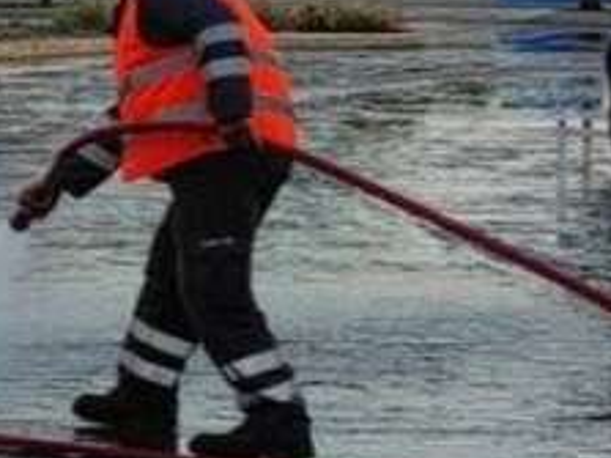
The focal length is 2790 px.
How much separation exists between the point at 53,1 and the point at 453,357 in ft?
106

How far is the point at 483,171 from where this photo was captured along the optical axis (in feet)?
58.1

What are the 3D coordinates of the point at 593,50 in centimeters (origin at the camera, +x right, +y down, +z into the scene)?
(343, -213, 3371)

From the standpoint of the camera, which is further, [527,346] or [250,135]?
[527,346]

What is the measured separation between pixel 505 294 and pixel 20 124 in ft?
32.6

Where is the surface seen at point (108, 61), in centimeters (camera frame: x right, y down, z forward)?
(-219, -186, 3103)

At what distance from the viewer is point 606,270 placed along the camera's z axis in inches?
512

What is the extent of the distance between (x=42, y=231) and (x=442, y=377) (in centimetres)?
470

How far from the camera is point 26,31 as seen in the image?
3375cm

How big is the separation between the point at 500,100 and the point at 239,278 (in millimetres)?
16580

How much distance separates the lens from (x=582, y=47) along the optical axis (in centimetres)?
3412

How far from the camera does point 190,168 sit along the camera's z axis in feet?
26.5

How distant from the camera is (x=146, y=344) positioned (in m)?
8.55

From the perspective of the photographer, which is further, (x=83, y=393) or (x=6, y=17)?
(x=6, y=17)

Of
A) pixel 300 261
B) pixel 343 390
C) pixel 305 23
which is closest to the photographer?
pixel 343 390

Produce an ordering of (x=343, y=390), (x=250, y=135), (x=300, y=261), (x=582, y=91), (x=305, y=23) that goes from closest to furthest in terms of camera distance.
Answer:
(x=250, y=135) → (x=343, y=390) → (x=300, y=261) → (x=582, y=91) → (x=305, y=23)

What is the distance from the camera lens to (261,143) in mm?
8005

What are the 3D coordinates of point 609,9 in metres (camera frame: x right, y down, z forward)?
(4.84, -3.50, 45.04)

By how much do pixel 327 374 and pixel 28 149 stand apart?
961 centimetres

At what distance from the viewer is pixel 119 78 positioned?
8.31 meters

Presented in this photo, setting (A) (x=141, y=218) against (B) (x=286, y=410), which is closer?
(B) (x=286, y=410)

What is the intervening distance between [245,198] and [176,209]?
0.72 feet

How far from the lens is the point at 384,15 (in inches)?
1426
